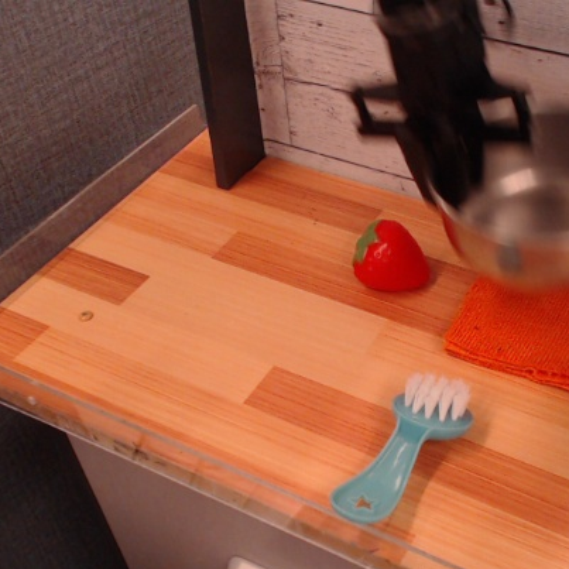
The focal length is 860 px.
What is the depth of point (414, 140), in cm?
44.5
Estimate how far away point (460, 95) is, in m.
0.43
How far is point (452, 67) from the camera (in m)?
0.42
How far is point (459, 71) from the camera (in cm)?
42.5
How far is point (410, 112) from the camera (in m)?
0.45
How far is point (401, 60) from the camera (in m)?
0.42
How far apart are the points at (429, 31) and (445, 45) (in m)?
0.02
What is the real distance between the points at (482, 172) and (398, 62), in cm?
8.2
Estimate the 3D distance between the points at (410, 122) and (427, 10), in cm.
6.6
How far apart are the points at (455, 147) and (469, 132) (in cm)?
1.1
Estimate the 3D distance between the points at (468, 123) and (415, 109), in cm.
2.7
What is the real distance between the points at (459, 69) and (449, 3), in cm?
3.5
